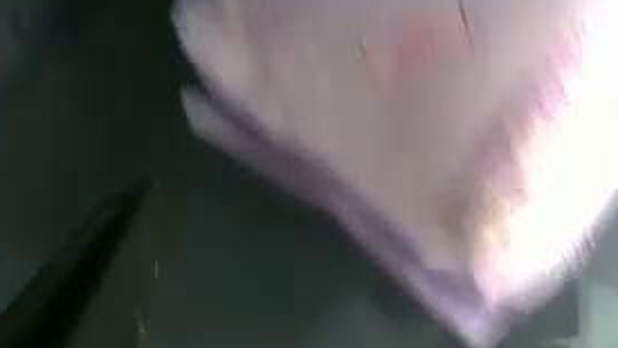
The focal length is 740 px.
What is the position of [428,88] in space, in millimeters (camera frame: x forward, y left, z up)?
(150, -24, 17)

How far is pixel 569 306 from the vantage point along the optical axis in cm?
22.6

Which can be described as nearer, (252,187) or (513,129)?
(513,129)

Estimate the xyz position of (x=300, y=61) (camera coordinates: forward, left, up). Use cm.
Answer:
(16.4, 0.1, 2.4)

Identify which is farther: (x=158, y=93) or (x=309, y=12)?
(x=158, y=93)

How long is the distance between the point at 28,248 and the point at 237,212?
88 millimetres

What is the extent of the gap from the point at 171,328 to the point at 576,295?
0.145 metres

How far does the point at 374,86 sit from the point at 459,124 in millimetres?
20

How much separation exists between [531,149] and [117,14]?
0.207 metres

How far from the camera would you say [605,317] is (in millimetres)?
222

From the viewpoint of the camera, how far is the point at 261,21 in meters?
0.169

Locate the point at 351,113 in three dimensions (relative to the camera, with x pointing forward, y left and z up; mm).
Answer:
(158, -9, 13)

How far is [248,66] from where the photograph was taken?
17.0cm

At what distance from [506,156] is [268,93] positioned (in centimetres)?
5.5

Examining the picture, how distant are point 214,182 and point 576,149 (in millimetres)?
159

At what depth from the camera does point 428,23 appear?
5.97 inches

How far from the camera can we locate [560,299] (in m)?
0.228

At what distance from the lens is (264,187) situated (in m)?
0.271

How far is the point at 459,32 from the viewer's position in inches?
5.85

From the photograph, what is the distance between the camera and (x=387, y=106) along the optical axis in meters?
0.154

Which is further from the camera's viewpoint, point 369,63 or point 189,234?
point 189,234
